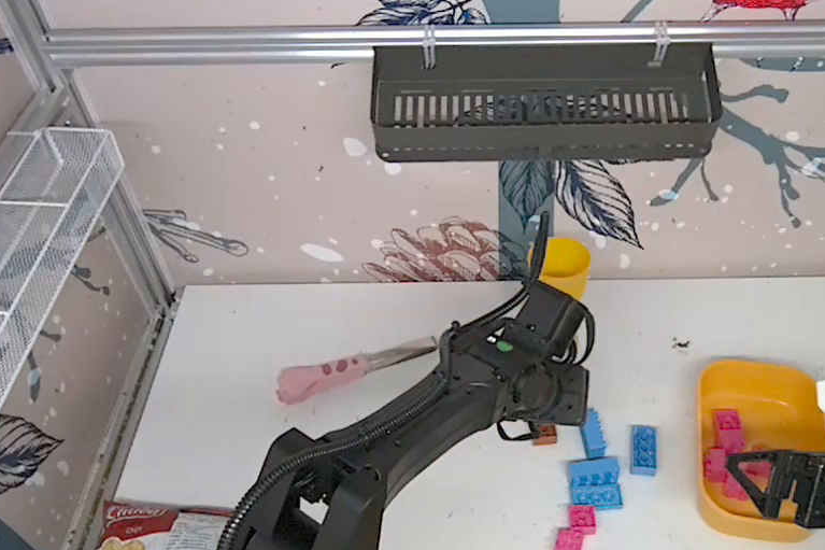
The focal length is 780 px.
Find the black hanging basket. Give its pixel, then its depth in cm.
(479, 109), 109.4 cm
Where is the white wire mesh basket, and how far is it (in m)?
(63, 174), 0.955 m
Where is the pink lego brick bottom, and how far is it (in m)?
(567, 546), 0.943 m
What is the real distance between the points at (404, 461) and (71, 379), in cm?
67.0
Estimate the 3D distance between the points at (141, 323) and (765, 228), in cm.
101.5
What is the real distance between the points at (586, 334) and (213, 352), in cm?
64.2
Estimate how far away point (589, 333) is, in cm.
80.2
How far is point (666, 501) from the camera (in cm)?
100.5
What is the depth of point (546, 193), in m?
1.181
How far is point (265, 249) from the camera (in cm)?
124.0
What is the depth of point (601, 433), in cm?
105.5
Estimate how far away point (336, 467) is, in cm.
57.1
